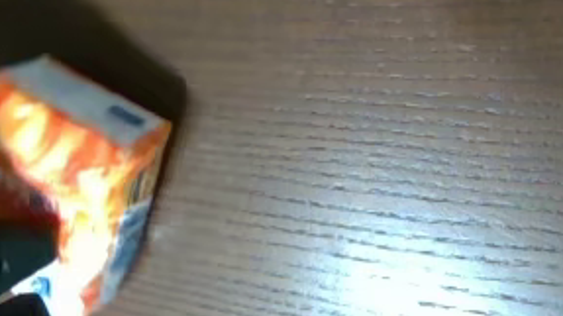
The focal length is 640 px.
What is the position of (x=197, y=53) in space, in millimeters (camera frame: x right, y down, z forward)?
(-26, -34, 210)

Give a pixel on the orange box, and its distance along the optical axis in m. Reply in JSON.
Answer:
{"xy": [71, 171], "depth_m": 0.201}

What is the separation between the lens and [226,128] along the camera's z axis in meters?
0.211

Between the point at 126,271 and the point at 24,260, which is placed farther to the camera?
the point at 126,271

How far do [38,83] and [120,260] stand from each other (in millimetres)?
64

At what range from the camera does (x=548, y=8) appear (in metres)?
0.160

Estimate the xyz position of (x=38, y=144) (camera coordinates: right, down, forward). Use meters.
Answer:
(-0.072, -0.005, 0.203)

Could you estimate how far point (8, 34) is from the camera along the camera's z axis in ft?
0.797

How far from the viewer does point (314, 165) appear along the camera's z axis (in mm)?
199

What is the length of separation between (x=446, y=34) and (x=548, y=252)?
2.68 inches

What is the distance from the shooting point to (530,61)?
165 millimetres

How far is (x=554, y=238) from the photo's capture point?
171 mm

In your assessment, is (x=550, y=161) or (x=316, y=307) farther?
(x=316, y=307)

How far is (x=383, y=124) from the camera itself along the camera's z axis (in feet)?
0.614

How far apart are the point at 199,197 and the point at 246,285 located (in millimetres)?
33

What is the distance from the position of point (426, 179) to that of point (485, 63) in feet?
0.125

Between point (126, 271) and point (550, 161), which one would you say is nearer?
point (550, 161)

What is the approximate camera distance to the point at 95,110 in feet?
0.673
